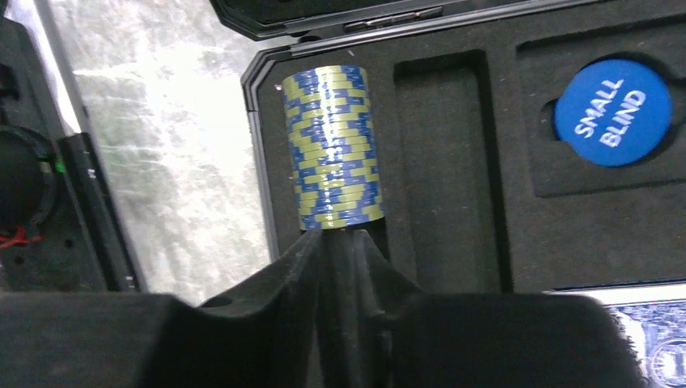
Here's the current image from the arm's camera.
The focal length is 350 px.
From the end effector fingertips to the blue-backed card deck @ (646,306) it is 130 mm.
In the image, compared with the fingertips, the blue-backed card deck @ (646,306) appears lower.
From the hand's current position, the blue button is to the right.
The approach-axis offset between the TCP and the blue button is 50 mm.
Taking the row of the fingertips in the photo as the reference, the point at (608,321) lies below it.
